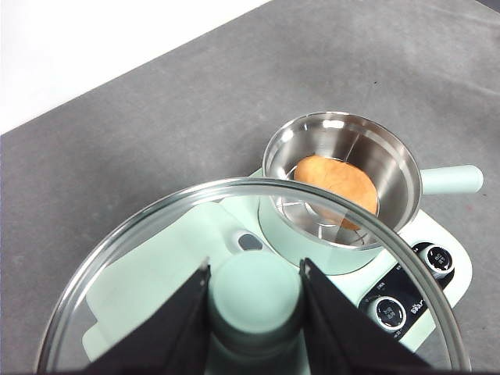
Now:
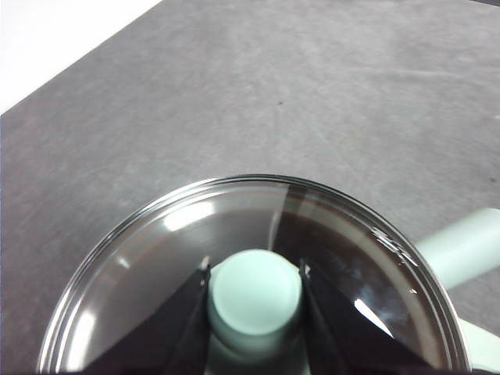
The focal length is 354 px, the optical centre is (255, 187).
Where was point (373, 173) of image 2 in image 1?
[422, 146]
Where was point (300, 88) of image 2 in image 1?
[392, 76]
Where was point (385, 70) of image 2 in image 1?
[459, 80]
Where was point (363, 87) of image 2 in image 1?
[438, 88]
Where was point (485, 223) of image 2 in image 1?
[466, 170]
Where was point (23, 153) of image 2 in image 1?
[205, 69]
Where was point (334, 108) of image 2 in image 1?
[412, 96]
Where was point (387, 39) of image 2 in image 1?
[470, 57]
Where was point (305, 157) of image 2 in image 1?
[380, 122]
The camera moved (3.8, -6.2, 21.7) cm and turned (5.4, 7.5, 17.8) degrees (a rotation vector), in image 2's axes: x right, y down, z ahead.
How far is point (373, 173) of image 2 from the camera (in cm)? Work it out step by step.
Same point in image 1: (422, 146)
Lens distortion: small
With the camera's turn undone = (422, 146) rotated by (-5.4, -7.5, -17.8) degrees = (353, 141)
Parallax in y = 141 - 173 = -32 px
Pixels from centre = 141 - 187 = -46 px
Depth = (focal length · move down - pixels from centre · move ahead) / parallax = (354 · (-6.2) - (-46) · 21.7) / (-32) = (-2194.8 - (-998.2)) / (-32) = -1196.6 / (-32) = 37.4 cm
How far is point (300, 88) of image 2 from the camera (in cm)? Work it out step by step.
Same point in image 1: (392, 76)
Lens distortion: small
With the camera's turn undone = (392, 76) rotated by (-5.4, -7.5, -17.8) degrees = (306, 87)
Parallax in x = 306 - 300 = 6 px, too small to triangulate
Depth ≈ 45.3 cm
